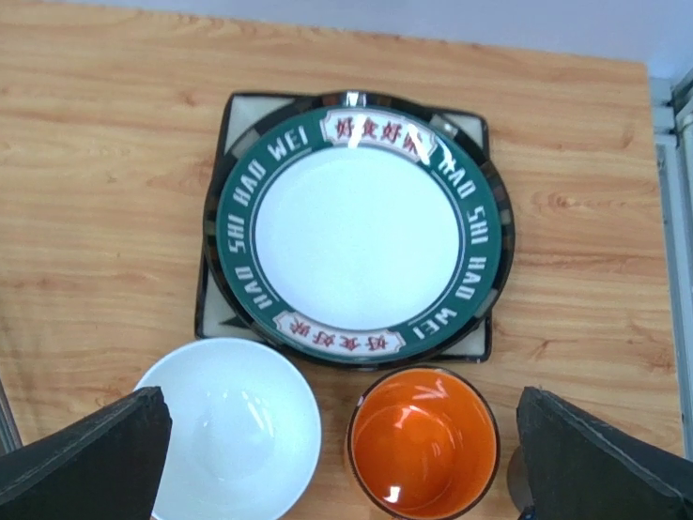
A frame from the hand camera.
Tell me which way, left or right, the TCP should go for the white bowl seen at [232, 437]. left
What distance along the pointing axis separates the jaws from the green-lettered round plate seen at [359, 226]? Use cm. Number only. 26.7
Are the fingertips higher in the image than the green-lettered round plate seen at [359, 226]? no
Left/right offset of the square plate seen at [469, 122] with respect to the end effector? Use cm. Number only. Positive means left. -10.1
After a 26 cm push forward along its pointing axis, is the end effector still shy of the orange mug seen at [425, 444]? no
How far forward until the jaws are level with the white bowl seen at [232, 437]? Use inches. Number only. 4.8
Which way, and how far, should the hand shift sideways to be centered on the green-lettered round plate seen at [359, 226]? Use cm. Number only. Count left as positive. -1.1
